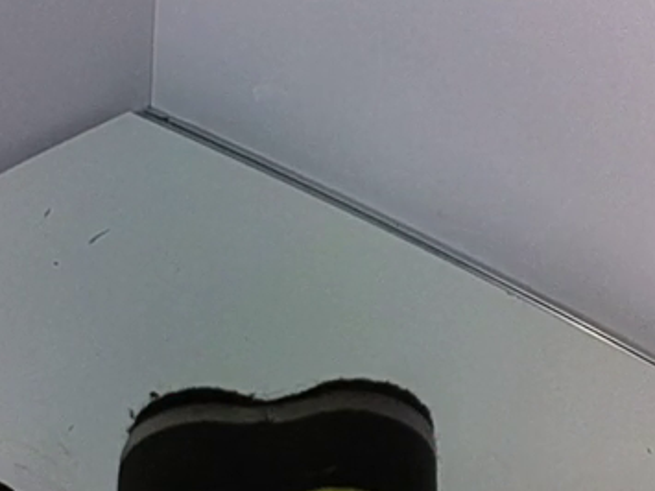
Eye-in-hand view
[request] Pixel [41, 220] to pixel [462, 161], how far?
a: 19.4 cm b: 38.7 cm
[reply] b: 38.7 cm
[request] Pixel [580, 161] to pixel [548, 21], how far?
a: 12.2 cm b: 6.4 cm
[reply] a: 12.2 cm
[request] Pixel [626, 460] to pixel [154, 394], how far?
a: 34.8 cm b: 19.4 cm
[reply] a: 34.8 cm
[request] Depth to pixel [423, 141], please.
a: 59.1 cm b: 39.8 cm
[reply] a: 59.1 cm
